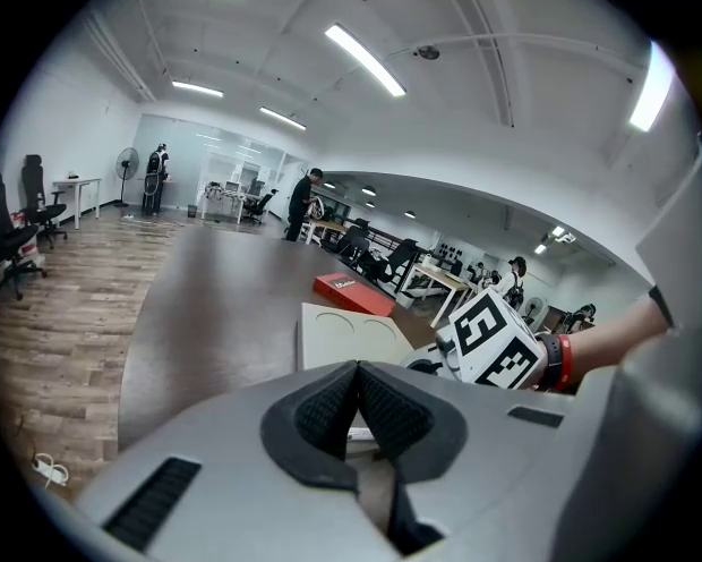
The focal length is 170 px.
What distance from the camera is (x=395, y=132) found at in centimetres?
264.7

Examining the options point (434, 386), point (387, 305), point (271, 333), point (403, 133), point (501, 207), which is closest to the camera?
point (434, 386)

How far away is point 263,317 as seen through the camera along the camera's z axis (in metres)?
0.341

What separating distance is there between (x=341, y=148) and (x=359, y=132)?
66.6 centimetres

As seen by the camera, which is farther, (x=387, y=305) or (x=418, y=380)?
(x=387, y=305)

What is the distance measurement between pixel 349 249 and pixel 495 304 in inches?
107.88

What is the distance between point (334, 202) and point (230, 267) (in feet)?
18.020

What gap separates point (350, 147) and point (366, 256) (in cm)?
304.9

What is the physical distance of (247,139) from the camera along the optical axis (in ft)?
11.024

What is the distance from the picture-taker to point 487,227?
3.717m

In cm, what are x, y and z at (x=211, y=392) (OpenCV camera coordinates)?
(-18.2, 14.6, 16.2)

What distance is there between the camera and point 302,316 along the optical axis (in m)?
0.319

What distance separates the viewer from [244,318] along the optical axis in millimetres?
312

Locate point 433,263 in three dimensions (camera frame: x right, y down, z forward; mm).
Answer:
(1323, -283, 2586)

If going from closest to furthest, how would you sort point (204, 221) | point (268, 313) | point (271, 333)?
point (271, 333), point (268, 313), point (204, 221)

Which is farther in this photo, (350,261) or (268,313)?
(350,261)

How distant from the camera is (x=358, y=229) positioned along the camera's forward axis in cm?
317.1

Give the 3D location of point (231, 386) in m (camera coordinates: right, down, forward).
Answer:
(-0.164, 0.146, 0.185)

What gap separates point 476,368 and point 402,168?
132.14 inches

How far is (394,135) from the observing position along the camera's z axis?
2676 millimetres

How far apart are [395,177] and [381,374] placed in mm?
3518

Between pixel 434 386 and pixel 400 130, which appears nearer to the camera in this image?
pixel 434 386

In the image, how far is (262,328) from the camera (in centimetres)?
31.4
